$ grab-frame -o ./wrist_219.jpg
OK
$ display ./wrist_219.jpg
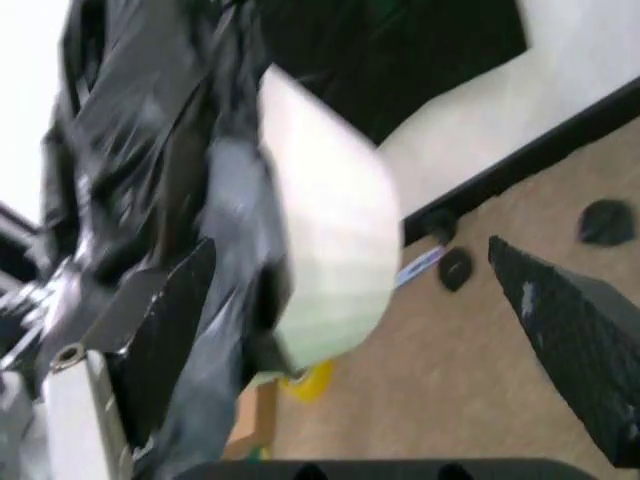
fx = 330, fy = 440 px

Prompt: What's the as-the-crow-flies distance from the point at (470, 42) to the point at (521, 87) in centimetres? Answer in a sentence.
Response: The real-world distance between the point at (470, 42) and the point at (521, 87) is approximately 12.8 centimeters.

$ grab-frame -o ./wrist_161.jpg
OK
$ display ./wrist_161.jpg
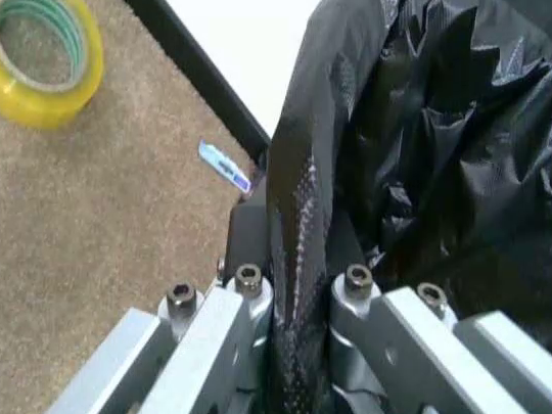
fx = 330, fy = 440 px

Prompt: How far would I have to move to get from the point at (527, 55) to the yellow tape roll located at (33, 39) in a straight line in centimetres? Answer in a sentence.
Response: The distance from the point at (527, 55) to the yellow tape roll located at (33, 39) is 42.9 centimeters.

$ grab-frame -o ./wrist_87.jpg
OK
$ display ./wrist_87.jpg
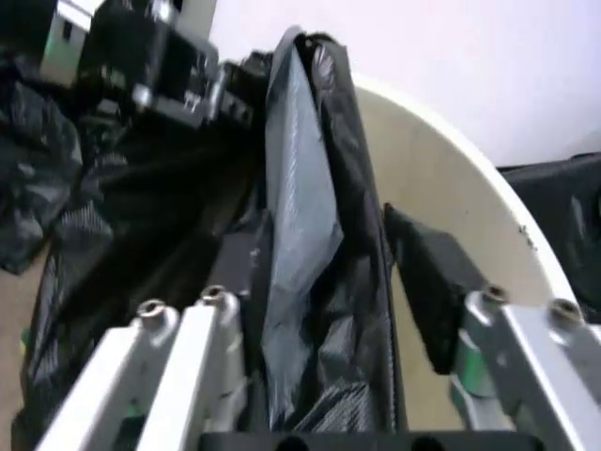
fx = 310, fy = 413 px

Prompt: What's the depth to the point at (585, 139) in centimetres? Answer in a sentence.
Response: From where the picture was taken, the point at (585, 139) is about 33.1 centimeters away.

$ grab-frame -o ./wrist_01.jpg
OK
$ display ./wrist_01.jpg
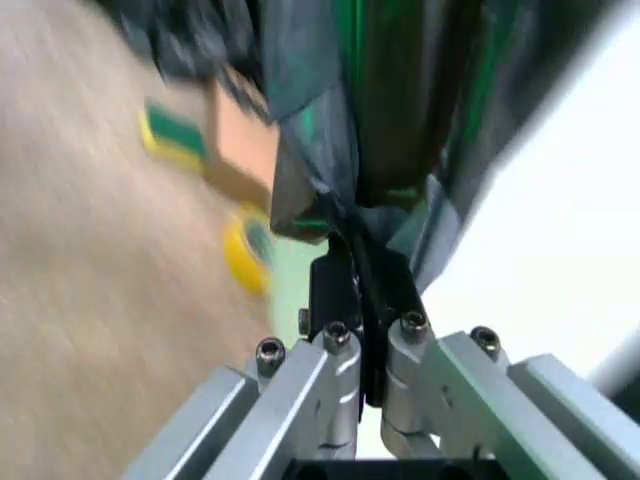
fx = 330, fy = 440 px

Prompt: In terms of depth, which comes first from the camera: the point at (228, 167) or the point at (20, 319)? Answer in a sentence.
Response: Of the point at (20, 319) and the point at (228, 167), the one nearer the lens is the point at (20, 319).

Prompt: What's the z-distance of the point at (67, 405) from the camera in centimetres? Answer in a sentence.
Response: The image puts the point at (67, 405) at a depth of 32.8 centimeters.

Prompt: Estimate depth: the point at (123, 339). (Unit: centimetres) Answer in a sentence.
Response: The point at (123, 339) lies at roughly 39.6 centimeters from the camera.

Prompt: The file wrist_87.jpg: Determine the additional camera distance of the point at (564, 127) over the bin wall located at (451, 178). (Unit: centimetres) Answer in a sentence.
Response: The point at (564, 127) is more remote from the camera than the bin wall located at (451, 178) by 12.9 centimeters.

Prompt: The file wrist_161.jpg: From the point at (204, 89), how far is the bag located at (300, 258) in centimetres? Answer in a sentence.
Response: Going straight from the point at (204, 89) to the bag located at (300, 258) covers 44.5 centimeters.

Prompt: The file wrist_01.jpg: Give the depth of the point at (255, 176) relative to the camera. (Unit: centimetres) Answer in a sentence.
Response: The estimated depth of the point at (255, 176) from the camera is 64.3 centimeters.

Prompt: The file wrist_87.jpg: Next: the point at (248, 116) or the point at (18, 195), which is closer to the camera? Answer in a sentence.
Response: Of the point at (248, 116) and the point at (18, 195), the one in front from the camera's view is the point at (248, 116).

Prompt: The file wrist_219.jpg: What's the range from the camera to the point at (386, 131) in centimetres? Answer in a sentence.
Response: The point at (386, 131) has a depth from the camera of 49.8 centimeters.

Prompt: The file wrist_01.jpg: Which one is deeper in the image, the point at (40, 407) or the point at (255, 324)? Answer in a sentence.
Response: Of the point at (255, 324) and the point at (40, 407), the one sitting further away is the point at (255, 324).

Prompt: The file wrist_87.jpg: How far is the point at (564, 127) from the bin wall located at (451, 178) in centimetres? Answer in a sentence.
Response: distance from the point at (564, 127) to the bin wall located at (451, 178) is roughly 24.1 centimeters

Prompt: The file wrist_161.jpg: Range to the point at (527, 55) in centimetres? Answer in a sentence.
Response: The depth of the point at (527, 55) is 16.5 centimeters.

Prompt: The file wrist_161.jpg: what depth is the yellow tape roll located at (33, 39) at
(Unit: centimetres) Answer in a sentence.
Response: In camera coordinates, the yellow tape roll located at (33, 39) has a depth of 33.7 centimeters.

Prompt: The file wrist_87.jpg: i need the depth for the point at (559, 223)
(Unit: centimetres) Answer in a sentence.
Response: The estimated depth of the point at (559, 223) from the camera is 32.1 centimeters.

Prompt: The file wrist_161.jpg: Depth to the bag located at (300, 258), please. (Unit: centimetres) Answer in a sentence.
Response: Relative to the camera, the bag located at (300, 258) sits at a depth of 9.5 centimeters.

